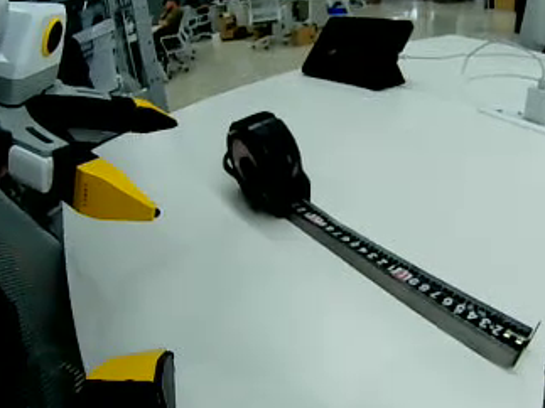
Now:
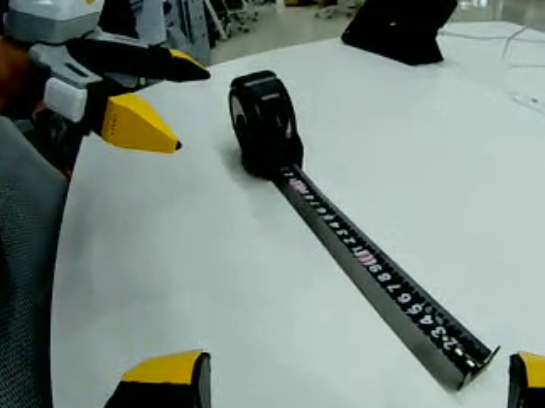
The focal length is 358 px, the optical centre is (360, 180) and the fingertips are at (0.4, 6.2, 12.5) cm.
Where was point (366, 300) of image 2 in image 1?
[413, 311]
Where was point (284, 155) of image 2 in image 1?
[292, 192]
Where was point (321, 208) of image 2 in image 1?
[344, 236]
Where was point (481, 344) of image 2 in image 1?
[523, 325]
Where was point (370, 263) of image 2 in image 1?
[407, 278]
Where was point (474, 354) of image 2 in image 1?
[520, 333]
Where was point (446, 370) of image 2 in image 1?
[499, 351]
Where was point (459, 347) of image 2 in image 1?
[506, 331]
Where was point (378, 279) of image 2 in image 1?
[420, 290]
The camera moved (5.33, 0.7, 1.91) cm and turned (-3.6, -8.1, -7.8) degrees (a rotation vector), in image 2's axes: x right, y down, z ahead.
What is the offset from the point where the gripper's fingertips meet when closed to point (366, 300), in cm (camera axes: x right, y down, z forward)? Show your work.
In image 1: (413, 311)
Lens distortion: small
Corrected for the turn = (413, 311) rotated by (3.6, 8.1, 7.8) degrees = (447, 299)
Parallax in x = 447 − 366 = 81 px
Pixels from centre = 447 − 360 = 87 px
Depth = (focal length × move right − pixels from centre × move ahead) ÷ parallax = (358 × 5.33 − 87 × 1.91) ÷ 81 = (1908.14 − 166.17) ÷ 81 = 1741.97 ÷ 81 = 21.5 cm
Right of the camera ≈ 0.4 cm
Down from the camera ≈ 7.5 cm
From the fingertips = (right, down, depth) − fingertips = (0.4, 7.5, 21.5) − (0.4, 6.2, 12.5) = (0.0, 1.3, 9.0) cm
Between the fingers? no
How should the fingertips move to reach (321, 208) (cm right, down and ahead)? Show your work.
In image 1: (344, 236)
Lens distortion: small
Corrected for the turn = (344, 236) rotated by (3.6, 8.1, 7.8) degrees = (389, 214)
Parallax in x = 389 − 321 = 68 px
Pixels from centre = 389 − 360 = 29 px
Depth = (focal length × move right − pixels from centre × move ahead) ÷ parallax = (358 × 5.33 − 29 × 1.91) ÷ 68 = (1908.14 − 55.39) ÷ 68 = 1852.75 ÷ 68 = 27.2 cm
Right of the camera = (x − centre x) × depth ÷ focal length = (321 − 360) × 27.2 ÷ 358 = -3.0 cm
Down from the camera = (y − centre y) × depth ÷ focal length = (208 − 180) × 27.2 ÷ 358 = 2.1 cm
From the fingertips = (right, down, depth) − fingertips = (-3.0, 2.1, 27.2) − (0.4, 6.2, 12.5) = (-3.4, -4.1, 14.7) cm
Between the fingers? no
